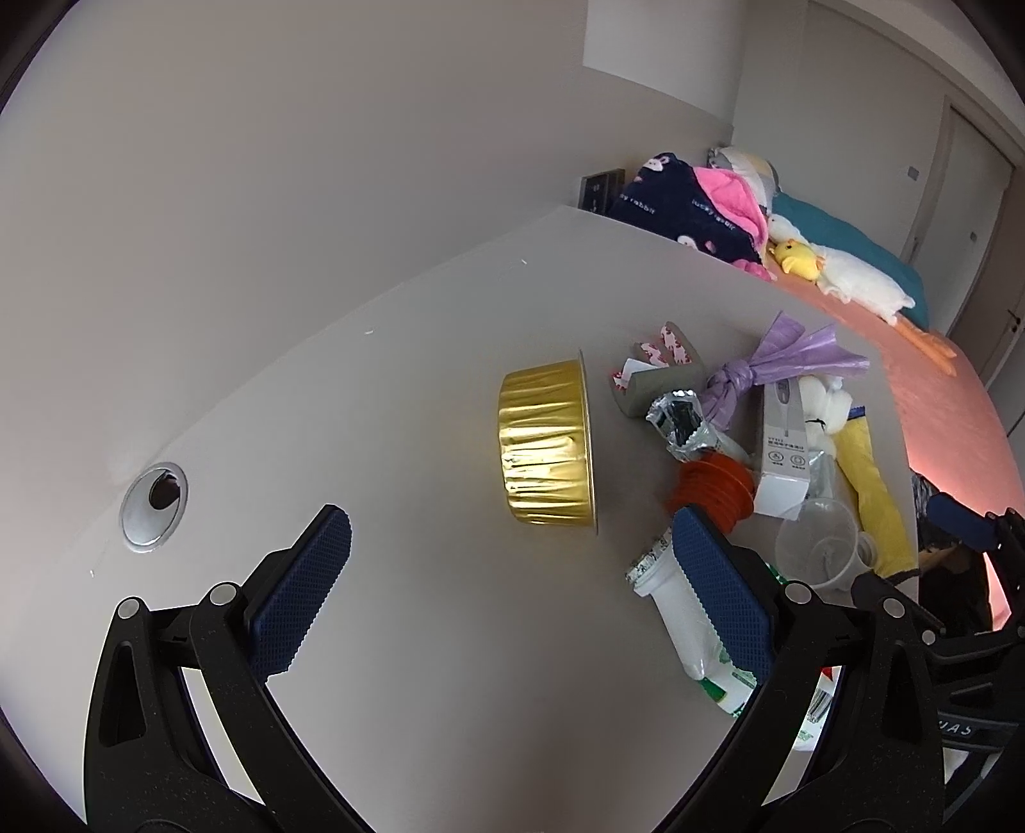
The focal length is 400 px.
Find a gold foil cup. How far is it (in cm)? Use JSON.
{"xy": [548, 449], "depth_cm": 13.7}
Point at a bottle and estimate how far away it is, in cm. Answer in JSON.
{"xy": [673, 616], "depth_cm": 12.5}
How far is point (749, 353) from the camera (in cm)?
29.7
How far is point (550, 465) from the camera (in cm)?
13.8
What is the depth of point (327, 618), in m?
0.141
